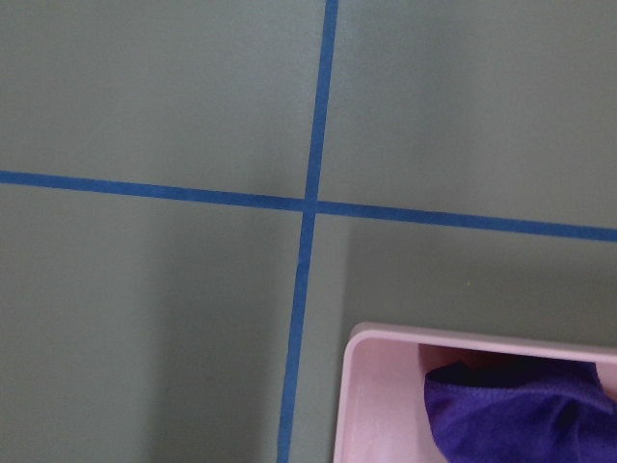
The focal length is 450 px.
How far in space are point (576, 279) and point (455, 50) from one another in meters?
0.20

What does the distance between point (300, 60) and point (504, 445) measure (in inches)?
12.43

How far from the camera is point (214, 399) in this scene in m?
0.34

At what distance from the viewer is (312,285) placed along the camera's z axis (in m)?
0.35

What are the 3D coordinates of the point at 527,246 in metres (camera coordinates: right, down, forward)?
(0.168, 0.013, 0.343)

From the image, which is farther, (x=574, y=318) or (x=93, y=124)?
(x=93, y=124)

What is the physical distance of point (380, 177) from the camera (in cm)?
35.0

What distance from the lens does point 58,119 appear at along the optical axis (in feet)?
1.19

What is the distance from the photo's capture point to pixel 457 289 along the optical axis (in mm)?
343

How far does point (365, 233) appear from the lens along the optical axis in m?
0.35

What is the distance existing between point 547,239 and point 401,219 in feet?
0.37

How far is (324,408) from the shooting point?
0.34 m

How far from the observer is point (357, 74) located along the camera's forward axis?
1.169 ft

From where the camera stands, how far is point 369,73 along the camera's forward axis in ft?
1.17

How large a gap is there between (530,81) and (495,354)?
214mm

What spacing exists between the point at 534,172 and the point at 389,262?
13.3 centimetres

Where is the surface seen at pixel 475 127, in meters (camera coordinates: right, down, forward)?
(0.130, -0.080, 0.350)

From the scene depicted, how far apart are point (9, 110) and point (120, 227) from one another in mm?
136

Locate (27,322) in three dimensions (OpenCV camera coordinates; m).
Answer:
(-0.223, 0.073, 0.352)
